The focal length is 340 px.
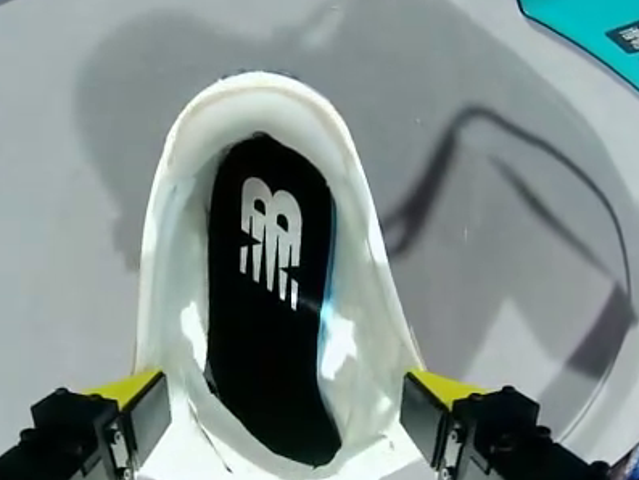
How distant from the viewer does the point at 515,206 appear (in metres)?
0.224

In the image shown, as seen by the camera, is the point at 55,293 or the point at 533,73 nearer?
the point at 55,293

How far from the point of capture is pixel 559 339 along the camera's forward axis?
25.0 cm

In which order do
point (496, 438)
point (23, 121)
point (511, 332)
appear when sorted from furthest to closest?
point (511, 332)
point (23, 121)
point (496, 438)

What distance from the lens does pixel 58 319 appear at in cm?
17.3

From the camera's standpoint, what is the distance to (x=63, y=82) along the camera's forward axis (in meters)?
0.158

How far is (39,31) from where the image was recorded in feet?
0.482

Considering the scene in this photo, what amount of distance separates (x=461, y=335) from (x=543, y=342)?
10.1cm

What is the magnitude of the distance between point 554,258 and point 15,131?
0.419 meters

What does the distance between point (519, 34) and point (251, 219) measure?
0.266 metres

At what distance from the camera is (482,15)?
8.07 inches

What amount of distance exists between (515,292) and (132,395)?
0.256 meters

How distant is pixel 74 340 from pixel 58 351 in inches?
0.76

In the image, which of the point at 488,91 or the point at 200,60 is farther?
the point at 488,91

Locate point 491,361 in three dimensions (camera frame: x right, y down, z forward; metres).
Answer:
(0.139, 0.094, 0.235)

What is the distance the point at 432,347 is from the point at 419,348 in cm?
1.0

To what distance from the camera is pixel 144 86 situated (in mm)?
171

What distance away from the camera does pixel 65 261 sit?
171 millimetres

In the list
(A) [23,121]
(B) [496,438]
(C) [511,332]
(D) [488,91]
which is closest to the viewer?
(B) [496,438]

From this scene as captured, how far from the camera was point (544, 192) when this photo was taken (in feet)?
0.751

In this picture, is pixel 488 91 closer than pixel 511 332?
Yes

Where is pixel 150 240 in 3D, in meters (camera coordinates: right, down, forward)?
(-0.055, 0.000, 0.102)

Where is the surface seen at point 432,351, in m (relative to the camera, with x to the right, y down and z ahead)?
(0.081, 0.077, 0.223)
